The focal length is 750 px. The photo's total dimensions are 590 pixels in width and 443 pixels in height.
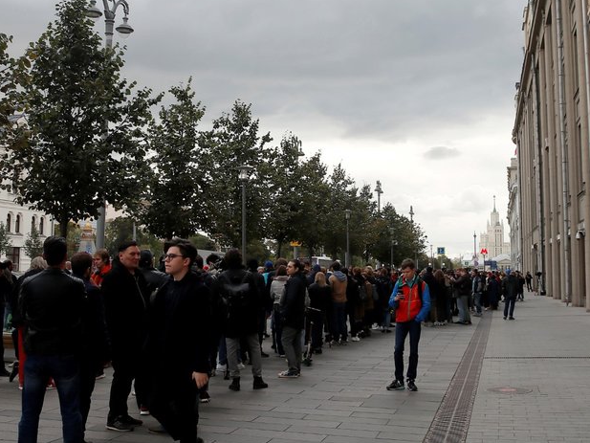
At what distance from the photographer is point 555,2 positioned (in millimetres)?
35041

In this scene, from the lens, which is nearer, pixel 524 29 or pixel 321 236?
pixel 321 236

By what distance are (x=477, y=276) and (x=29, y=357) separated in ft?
80.5

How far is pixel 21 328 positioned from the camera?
28.6 feet

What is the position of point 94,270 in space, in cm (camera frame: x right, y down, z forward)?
(-317, 76, 1209)

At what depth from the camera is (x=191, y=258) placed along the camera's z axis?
19.4 feet

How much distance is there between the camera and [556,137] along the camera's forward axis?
37.3 meters

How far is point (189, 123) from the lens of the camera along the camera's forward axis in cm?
2653

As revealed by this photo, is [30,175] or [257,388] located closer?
[257,388]

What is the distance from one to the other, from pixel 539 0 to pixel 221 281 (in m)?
36.2

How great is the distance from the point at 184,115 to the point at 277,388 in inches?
734

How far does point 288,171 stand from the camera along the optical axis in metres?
40.4

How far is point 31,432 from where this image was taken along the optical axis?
18.6 ft

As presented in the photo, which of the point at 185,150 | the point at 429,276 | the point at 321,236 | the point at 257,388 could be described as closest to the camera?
the point at 257,388

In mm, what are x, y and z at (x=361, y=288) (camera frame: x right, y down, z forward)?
(1617, 1608, 17987)

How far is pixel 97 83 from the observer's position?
1518cm

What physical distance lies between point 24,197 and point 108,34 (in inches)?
172

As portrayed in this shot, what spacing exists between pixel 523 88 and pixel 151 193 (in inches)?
1743

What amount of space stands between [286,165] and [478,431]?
3347 cm

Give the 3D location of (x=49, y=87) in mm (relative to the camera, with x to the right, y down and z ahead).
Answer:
(-5130, -2809, 15879)

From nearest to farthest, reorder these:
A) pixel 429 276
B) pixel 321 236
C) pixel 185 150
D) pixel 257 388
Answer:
1. pixel 257 388
2. pixel 429 276
3. pixel 185 150
4. pixel 321 236

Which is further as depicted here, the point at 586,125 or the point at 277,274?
the point at 586,125

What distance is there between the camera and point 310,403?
8.98 metres
